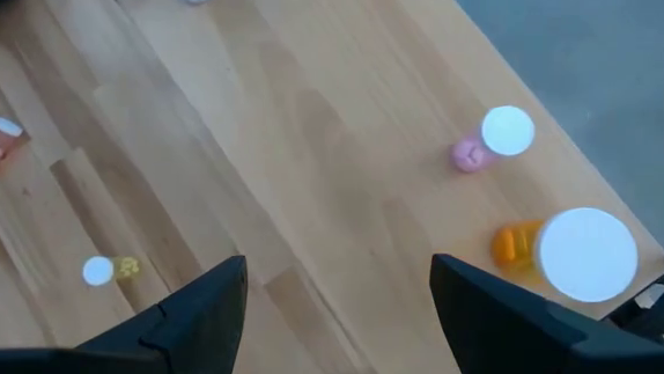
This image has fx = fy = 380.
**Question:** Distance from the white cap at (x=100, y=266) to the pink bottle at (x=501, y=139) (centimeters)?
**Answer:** 34.6 cm

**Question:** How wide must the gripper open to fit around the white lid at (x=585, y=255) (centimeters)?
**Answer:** 4.6 cm

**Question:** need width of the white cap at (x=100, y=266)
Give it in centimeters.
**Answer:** 2.9 cm

